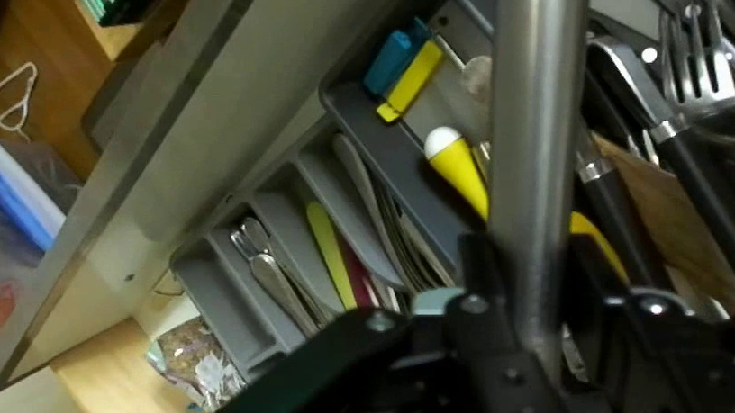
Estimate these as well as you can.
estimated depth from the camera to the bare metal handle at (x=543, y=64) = 0.135 m.
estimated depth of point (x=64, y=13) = 1.783 m.
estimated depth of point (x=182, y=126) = 0.402 m.
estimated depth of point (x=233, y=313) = 0.606 m.
